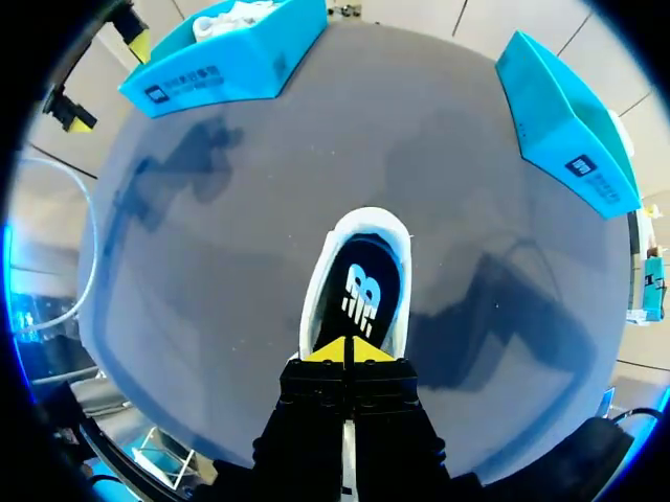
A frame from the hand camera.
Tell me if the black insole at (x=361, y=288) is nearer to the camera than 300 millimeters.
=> yes
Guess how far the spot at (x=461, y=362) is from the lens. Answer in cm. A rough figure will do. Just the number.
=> 23
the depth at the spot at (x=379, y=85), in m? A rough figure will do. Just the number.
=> 0.27
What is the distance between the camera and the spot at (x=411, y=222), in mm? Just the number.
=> 245
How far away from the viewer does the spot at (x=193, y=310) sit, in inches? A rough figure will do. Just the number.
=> 9
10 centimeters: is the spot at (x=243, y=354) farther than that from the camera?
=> yes
